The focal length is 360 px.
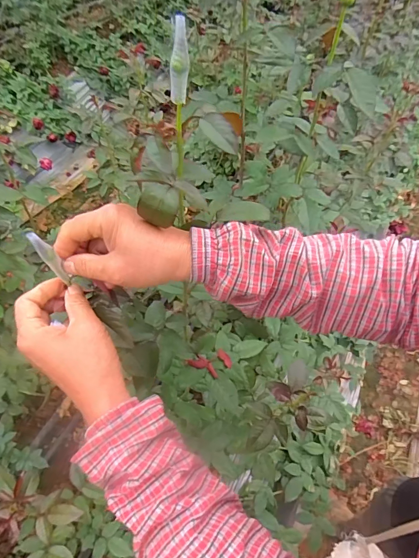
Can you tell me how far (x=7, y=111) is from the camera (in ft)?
6.415

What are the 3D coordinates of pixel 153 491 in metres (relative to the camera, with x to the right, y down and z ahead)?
(-0.046, 0.177, 0.291)

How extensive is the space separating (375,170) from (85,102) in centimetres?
199.8

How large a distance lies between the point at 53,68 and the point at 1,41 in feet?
1.054

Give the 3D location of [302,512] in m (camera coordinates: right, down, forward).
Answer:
(0.252, 0.633, 0.938)

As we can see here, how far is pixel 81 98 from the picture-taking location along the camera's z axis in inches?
88.56

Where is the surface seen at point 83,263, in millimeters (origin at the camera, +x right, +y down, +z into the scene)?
(-121, -14, 356)

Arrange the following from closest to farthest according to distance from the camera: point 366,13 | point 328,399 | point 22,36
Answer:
1. point 328,399
2. point 366,13
3. point 22,36

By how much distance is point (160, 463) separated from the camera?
0.966 feet

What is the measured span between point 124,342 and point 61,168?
6.442ft

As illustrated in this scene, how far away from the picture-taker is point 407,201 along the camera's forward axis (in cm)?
217.6

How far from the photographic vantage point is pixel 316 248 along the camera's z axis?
1.180 ft

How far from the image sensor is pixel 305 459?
97.0cm

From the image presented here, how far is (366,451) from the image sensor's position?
1.265 meters

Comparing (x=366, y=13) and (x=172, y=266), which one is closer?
(x=172, y=266)

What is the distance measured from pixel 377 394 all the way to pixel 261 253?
131.9 cm

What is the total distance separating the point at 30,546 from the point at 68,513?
0.099 meters

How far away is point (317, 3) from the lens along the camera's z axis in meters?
1.718

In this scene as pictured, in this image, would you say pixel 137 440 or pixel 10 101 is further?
pixel 10 101

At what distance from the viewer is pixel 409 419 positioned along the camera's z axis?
1.337 m

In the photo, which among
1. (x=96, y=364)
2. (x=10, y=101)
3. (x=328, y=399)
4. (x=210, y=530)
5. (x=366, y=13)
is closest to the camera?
(x=210, y=530)

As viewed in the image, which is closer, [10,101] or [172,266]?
[172,266]

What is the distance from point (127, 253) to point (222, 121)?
147mm
